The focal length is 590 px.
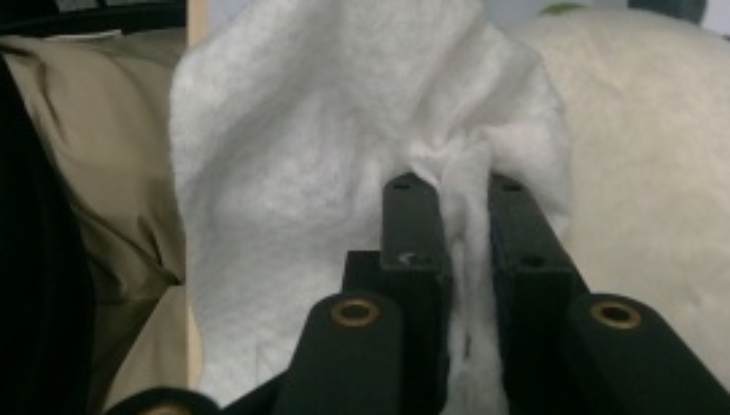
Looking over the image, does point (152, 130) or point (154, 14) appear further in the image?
point (154, 14)

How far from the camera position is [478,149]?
0.107m

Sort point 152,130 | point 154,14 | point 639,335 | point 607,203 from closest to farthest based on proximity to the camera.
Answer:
point 639,335, point 607,203, point 152,130, point 154,14

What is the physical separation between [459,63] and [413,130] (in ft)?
0.049

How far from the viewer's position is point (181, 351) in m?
0.327

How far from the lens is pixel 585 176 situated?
119 mm

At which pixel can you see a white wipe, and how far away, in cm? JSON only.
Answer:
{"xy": [338, 109], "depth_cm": 10.6}

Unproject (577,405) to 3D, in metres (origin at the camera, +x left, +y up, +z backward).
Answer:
(-0.024, -0.022, -0.066)

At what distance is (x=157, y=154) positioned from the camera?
1.093 feet

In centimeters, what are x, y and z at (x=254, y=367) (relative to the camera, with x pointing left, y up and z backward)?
(1.9, -2.8, -10.5)

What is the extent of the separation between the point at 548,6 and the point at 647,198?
0.156 metres

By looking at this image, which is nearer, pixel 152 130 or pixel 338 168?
pixel 338 168

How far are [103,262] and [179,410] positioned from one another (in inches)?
12.33

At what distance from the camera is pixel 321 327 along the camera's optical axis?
2.68 inches

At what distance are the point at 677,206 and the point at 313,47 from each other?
0.238ft

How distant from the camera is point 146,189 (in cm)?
33.6

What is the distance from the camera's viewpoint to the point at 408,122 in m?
0.107

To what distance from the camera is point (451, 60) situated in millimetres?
105
